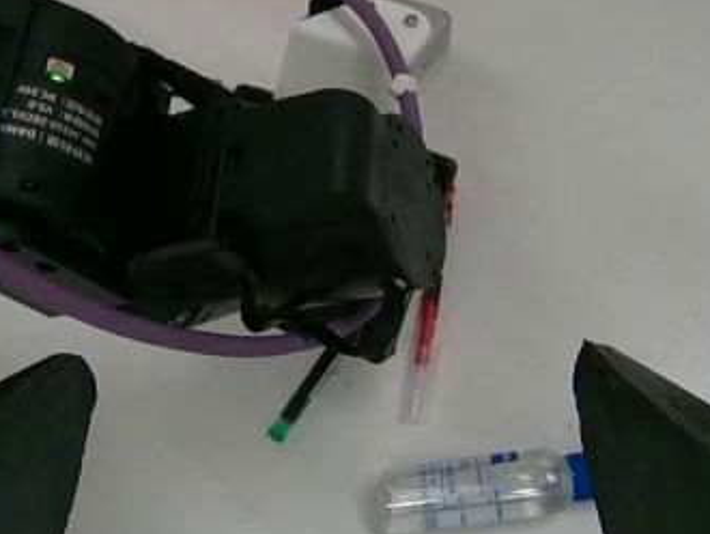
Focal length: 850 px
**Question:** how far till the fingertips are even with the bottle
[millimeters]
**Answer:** 91

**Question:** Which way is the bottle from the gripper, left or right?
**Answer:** right

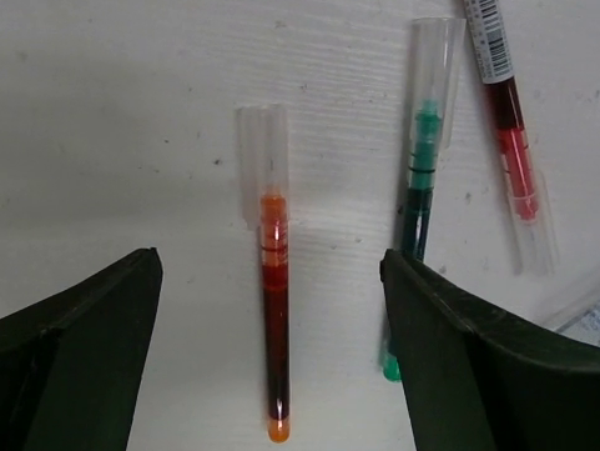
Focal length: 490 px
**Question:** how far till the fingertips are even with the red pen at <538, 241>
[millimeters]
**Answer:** 28

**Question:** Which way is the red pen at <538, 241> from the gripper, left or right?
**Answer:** right

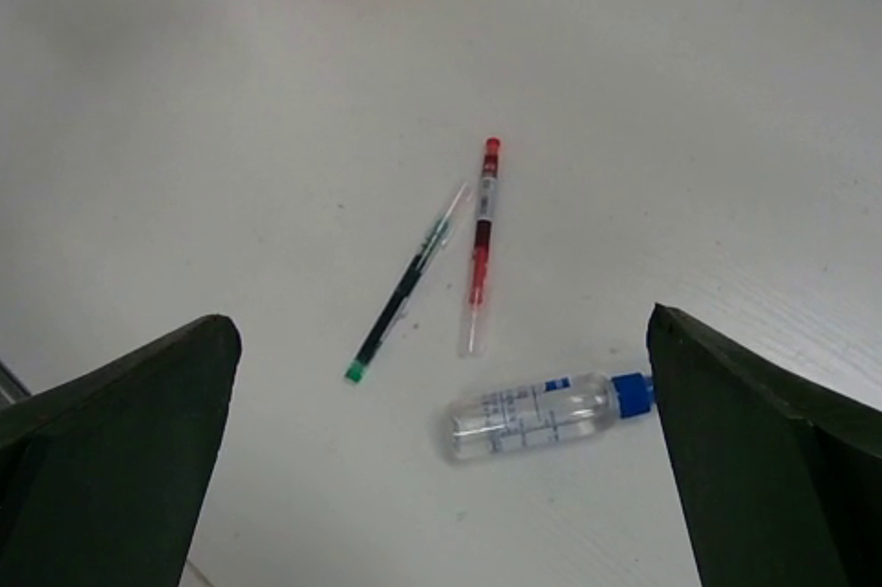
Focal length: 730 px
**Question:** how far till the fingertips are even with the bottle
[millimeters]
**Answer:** 89

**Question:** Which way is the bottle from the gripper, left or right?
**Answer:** right

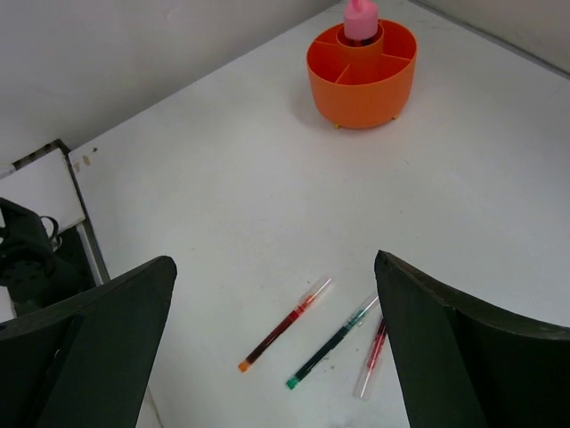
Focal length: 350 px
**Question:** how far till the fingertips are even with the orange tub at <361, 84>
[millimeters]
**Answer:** 366

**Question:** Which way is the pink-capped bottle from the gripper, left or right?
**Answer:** right

